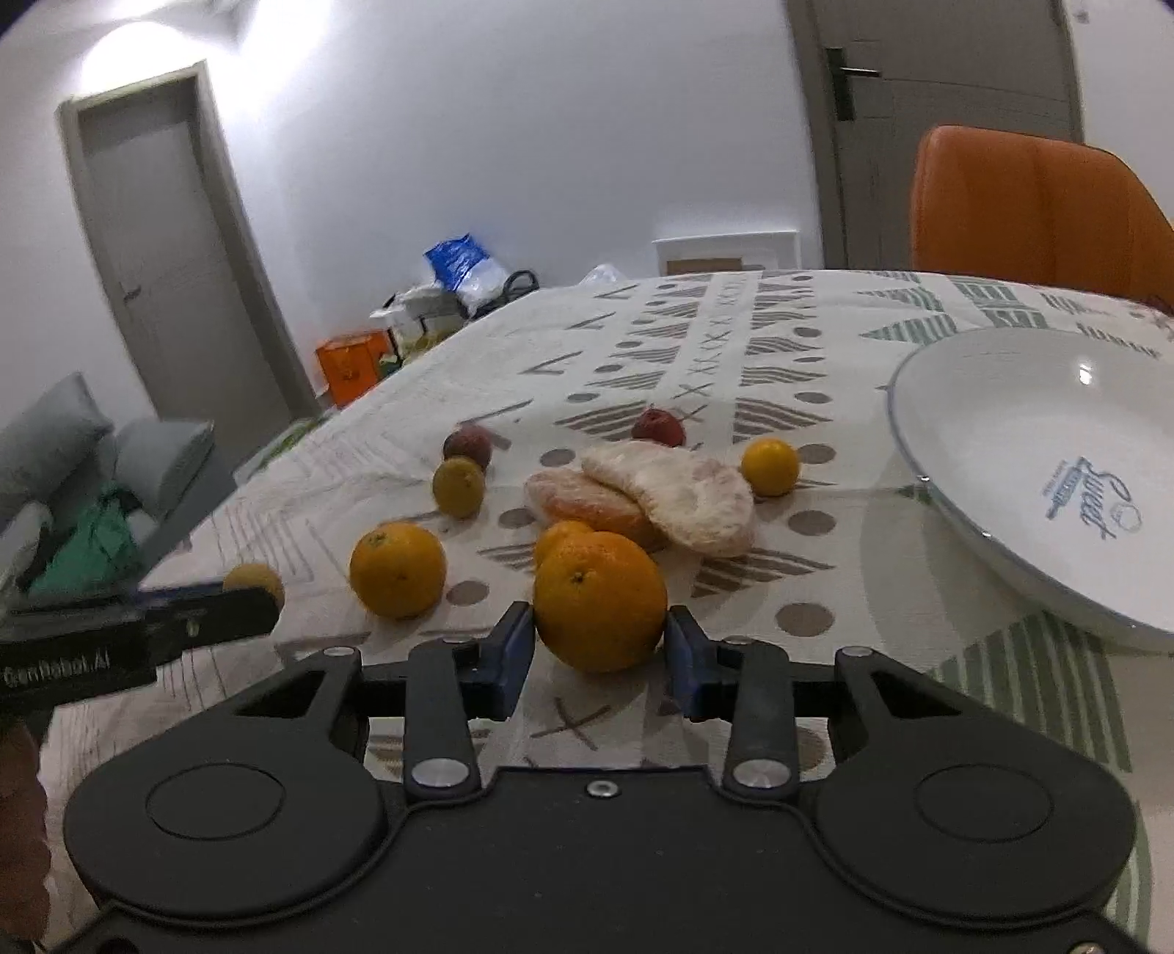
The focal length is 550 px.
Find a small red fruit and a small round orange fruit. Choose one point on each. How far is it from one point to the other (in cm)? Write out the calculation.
Small red fruit: at (658, 425), depth: about 25.5 cm
Small round orange fruit: at (601, 597), depth: about 13.4 cm
Difference in the image plane: about 6.1 cm
Depth difference = 25.5 - 13.4 = 12.1 cm
Straight-line distance = sqrt(difference in the image plane^2 + depth difference^2) = sqrt(6.1^2 + 12.1^2) = 13.6 cm
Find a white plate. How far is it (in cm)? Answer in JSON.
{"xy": [1041, 439], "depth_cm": 19.7}
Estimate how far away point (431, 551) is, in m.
0.205
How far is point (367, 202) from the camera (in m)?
1.978
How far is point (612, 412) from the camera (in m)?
0.295
